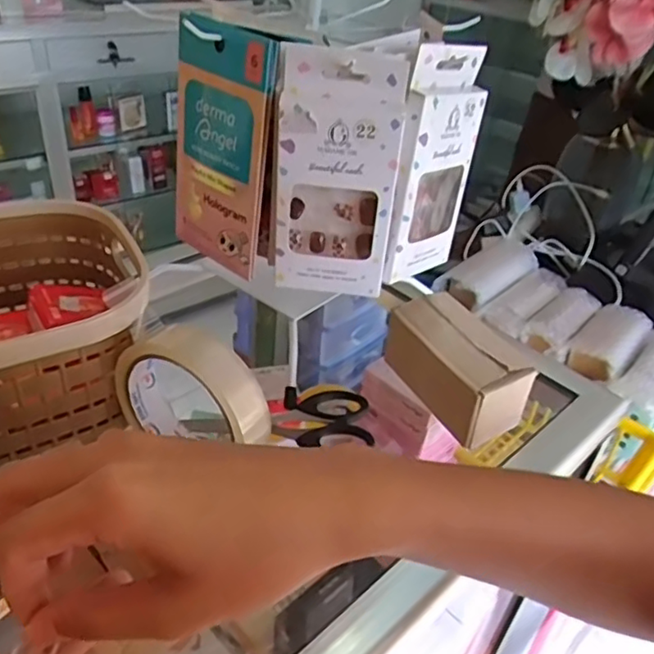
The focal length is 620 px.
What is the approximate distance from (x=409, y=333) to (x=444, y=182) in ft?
0.345

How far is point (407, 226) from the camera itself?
0.386 metres

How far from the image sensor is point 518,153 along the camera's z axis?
247.9 cm

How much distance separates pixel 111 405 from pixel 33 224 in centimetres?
14.9

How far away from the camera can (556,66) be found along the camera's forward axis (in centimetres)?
108.1

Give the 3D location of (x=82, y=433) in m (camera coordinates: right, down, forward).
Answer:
(-0.146, 0.064, 0.369)

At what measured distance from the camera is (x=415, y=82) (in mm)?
352

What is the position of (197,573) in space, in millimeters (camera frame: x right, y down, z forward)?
(-43, 81, 203)

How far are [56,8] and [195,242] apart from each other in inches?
62.18

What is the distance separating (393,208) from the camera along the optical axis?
37.3 cm

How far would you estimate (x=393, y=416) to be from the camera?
21.48 inches

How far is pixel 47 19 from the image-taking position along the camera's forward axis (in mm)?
1628

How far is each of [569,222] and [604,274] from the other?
15.6cm

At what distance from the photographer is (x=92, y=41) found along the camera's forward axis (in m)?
1.556

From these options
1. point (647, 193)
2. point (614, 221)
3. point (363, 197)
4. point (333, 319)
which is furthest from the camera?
point (647, 193)

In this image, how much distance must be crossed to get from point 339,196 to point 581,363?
48.6 centimetres

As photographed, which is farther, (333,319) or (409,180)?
(333,319)

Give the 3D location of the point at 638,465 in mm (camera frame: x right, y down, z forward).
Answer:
(356, 158, 709)

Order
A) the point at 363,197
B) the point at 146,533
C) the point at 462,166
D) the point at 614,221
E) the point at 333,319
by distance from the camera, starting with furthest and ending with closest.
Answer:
the point at 614,221
the point at 333,319
the point at 462,166
the point at 363,197
the point at 146,533

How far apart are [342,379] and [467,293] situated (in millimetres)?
198

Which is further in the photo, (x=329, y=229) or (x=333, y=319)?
(x=333, y=319)

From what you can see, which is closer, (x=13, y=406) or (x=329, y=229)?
(x=13, y=406)

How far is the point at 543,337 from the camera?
746mm
